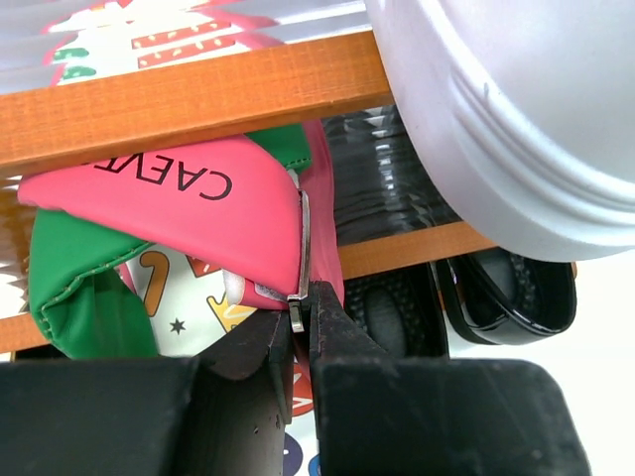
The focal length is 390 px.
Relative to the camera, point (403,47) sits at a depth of 8.7 cm.
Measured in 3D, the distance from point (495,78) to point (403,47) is 2.7 cm.
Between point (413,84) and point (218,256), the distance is 6.3 cm.
